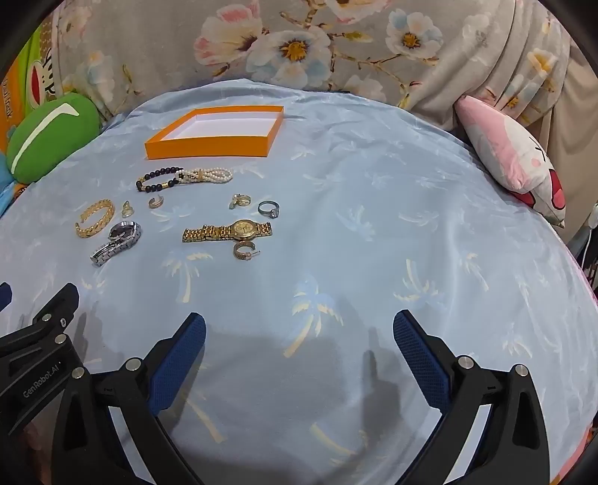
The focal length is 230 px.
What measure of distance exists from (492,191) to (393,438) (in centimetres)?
49.7

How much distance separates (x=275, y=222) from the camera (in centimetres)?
20.7

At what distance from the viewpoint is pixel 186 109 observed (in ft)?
1.46

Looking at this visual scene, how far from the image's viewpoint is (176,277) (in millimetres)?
155

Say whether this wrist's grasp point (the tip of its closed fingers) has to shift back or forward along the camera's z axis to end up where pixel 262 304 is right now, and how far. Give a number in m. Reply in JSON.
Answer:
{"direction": "forward", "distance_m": 0.018}

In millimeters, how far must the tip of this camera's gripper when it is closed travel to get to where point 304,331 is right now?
16

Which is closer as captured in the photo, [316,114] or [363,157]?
[363,157]

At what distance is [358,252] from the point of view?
0.19 m

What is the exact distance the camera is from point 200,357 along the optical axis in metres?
0.12

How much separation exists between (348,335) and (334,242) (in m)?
0.08

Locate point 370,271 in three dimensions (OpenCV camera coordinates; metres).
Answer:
(0.055, 0.016, 0.175)

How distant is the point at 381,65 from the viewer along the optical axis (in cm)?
44.5

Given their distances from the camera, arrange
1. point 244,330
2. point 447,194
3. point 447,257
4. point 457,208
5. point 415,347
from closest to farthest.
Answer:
point 415,347
point 244,330
point 447,257
point 457,208
point 447,194

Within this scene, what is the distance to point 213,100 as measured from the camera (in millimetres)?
443

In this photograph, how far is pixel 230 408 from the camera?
99 mm

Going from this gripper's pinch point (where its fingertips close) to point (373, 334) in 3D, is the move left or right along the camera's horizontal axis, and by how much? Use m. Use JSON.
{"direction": "right", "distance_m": 0.046}

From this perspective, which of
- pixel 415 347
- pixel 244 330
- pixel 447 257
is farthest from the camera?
pixel 447 257

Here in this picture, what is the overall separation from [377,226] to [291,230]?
8.4 centimetres

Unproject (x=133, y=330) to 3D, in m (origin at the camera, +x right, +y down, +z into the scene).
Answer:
(-0.112, 0.054, 0.120)

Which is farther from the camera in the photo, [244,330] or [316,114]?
[316,114]

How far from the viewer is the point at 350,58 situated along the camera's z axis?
0.44m

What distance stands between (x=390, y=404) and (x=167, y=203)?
26.7 centimetres

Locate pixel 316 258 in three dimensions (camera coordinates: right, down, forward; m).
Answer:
(0.013, 0.006, 0.180)

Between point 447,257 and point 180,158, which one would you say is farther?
point 180,158

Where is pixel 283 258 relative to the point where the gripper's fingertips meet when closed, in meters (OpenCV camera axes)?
(-0.014, -0.031, 0.049)

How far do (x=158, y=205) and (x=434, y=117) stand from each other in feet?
2.37

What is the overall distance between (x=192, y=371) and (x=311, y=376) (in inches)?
2.71
